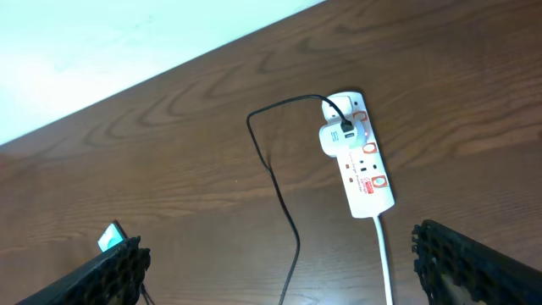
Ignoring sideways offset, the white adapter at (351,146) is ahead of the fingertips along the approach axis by 12 inches.
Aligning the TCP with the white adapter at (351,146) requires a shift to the right.
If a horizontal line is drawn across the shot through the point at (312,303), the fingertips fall above it.
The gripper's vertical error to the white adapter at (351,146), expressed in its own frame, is 4 inches down.
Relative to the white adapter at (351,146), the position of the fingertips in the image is lower.
